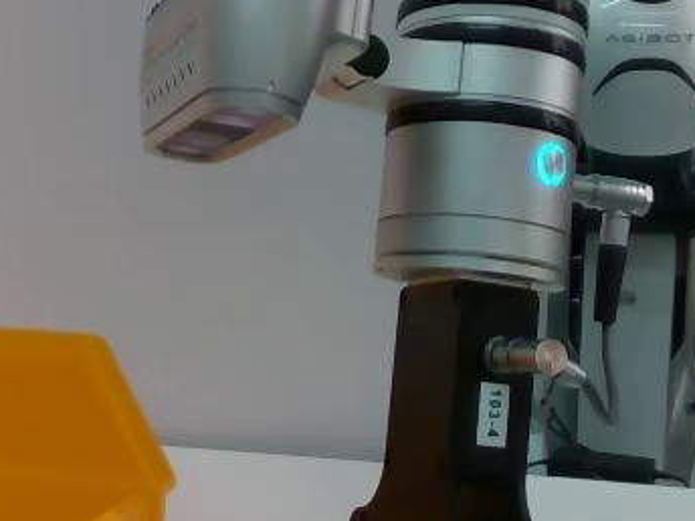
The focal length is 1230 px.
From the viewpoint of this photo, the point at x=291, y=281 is 0.80m away.
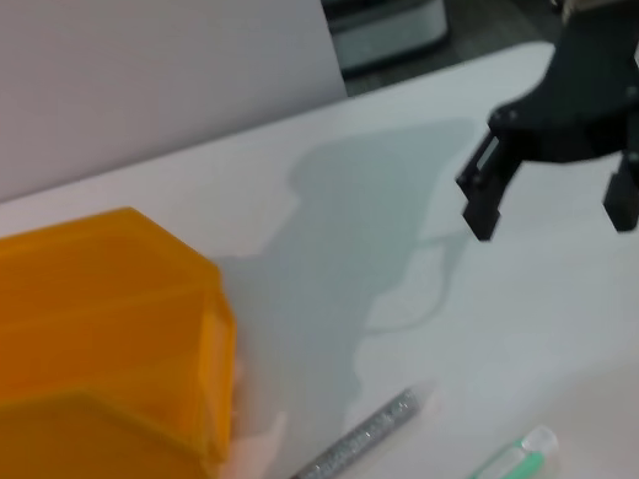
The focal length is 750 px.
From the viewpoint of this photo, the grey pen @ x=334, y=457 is 0.40m away.
